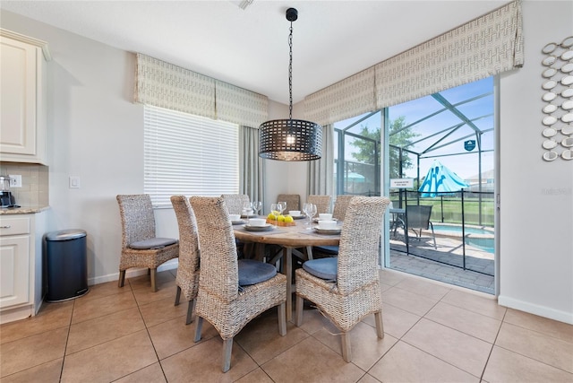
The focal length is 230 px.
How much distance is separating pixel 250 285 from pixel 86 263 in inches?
83.2

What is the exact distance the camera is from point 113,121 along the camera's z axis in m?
2.81

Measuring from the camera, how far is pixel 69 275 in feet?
7.39

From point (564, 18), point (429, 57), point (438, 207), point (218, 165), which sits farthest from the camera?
point (218, 165)

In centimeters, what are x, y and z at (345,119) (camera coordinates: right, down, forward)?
(93, -114, 359)

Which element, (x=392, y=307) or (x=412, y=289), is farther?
(x=412, y=289)

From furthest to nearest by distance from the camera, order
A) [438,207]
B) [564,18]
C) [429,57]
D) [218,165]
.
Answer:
1. [218,165]
2. [438,207]
3. [429,57]
4. [564,18]

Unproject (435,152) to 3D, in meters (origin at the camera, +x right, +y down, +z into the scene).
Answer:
(1.98, -0.51, 2.99)

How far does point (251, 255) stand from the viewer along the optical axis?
8.17ft

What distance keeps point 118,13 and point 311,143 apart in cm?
232

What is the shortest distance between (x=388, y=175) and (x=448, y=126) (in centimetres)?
93

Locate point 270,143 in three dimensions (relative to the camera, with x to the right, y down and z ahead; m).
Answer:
(-0.14, -0.44, 2.07)

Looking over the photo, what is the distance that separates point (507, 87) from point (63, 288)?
4756mm

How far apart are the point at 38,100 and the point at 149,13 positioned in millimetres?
1344

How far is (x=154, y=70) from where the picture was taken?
9.87 ft

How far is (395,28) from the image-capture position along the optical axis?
7.93ft

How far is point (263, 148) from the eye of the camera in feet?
7.05

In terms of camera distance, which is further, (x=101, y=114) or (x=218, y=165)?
(x=218, y=165)

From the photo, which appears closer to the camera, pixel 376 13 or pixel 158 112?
pixel 376 13

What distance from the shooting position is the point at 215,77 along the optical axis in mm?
3523

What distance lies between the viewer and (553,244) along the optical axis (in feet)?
6.43

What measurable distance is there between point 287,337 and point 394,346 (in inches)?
29.7

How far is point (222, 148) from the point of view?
381 centimetres
